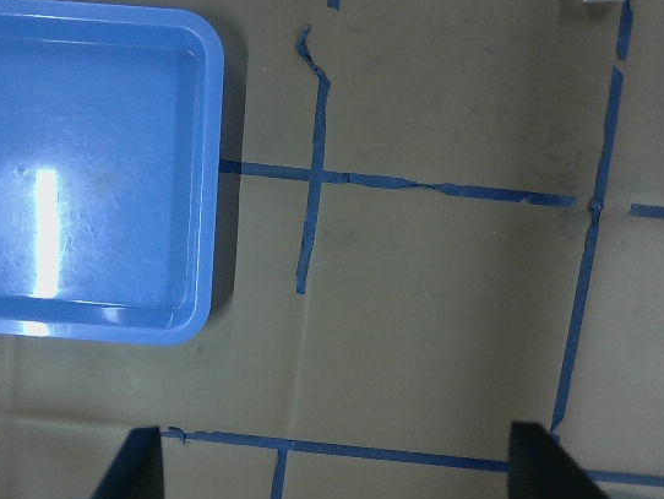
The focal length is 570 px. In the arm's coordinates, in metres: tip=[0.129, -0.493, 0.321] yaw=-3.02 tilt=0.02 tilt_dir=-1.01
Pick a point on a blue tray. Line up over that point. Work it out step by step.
Blue tray: at (58, 124)
Spot straight below the gripper: (310, 272)
Error right in the picture ~ -0.207 m
Error up in the picture ~ 0.127 m
Picture right, in the arm's axes = (cos(yaw), sin(yaw)) = (cos(-3.02), sin(-3.02)) = (-0.993, -0.121)
Picture up, in the arm's axes = (-sin(yaw), cos(yaw)) = (0.121, -0.993)
Move = error right * picture right + error up * picture up = -0.207 * (-0.993, -0.121) + 0.127 * (0.121, -0.993) = (0.221, -0.101) m
Goal = tip + move = (0.129, -0.493) + (0.221, -0.101) = (0.350, -0.594) m
Distance to move = sqrt(0.221**2 + (-0.101)**2) = 0.243 m
Lined up before moving (within 0.02 m)? 0.243 >= 0.02, so no
